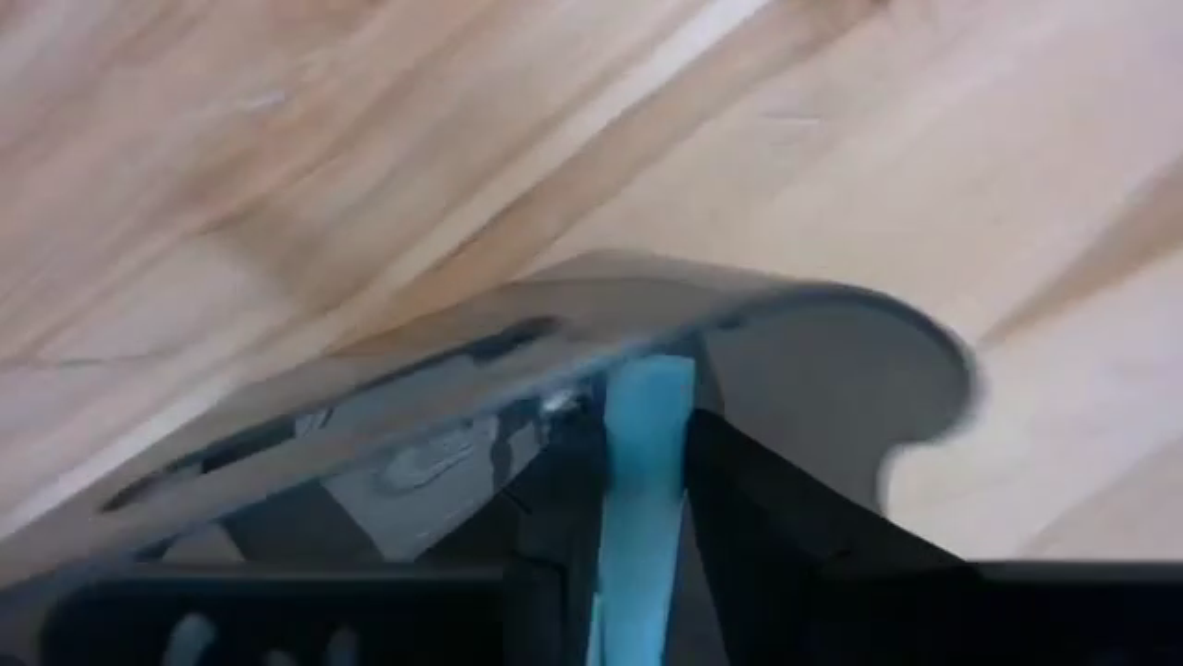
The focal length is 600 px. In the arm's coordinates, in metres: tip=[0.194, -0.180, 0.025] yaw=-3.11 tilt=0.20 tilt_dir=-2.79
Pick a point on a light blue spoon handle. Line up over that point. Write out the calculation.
Light blue spoon handle: at (646, 461)
Spot straight below the gripper: (650, 442)
Gap right in the picture ≈ -0.005 m
Gap up in the picture ≈ 0.004 m
Picture right, in the arm's axes = (cos(yaw), sin(yaw)) = (cos(-3.11), sin(-3.11)) = (-1.000, -0.032)
Picture up, in the arm's axes = (-sin(yaw), cos(yaw)) = (0.032, -1.000)
Move = gap right * picture right + gap up * picture up = -0.005 * (-1.000, -0.032) + 0.004 * (0.032, -1.000) = (0.005, -0.004) m
Goal = tip + move = (0.194, -0.180) + (0.005, -0.004) = (0.199, -0.184) m
Length of the move = sqrt(0.005^2 + (-0.004)^2) = 0.006 m
Lined up already (within 0.02 m)? 0.006 < 0.02, so yes
